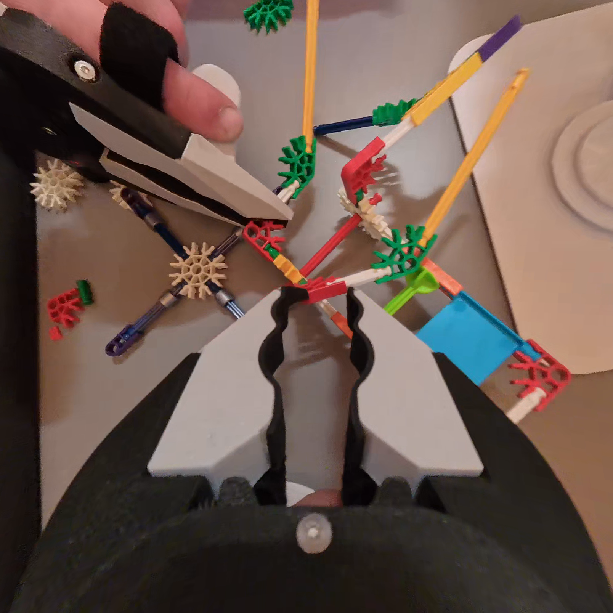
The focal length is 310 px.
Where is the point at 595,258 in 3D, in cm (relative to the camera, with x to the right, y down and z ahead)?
(17.1, -2.8, 17.5)

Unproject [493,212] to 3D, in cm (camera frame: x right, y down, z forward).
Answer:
(11.7, -5.8, 18.9)

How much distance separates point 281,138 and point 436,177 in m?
0.111

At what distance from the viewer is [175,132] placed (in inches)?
5.32

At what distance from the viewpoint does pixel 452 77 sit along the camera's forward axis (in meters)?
0.135

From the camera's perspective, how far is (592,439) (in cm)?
16.1

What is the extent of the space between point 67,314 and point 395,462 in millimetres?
242

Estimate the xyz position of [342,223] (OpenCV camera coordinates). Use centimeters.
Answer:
(2.5, -5.5, 20.6)

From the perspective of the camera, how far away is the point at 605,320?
0.551 feet

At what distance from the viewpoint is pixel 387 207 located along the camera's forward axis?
8.02 inches

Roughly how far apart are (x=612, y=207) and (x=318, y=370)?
19.6cm

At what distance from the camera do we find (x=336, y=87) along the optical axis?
0.739 feet

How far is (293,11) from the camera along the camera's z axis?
0.242 m

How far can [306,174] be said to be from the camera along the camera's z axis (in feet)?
0.598

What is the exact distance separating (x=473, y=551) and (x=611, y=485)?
18.8 cm

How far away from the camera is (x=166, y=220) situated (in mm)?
226

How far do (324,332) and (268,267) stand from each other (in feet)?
0.190

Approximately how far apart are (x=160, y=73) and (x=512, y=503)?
6.91 inches
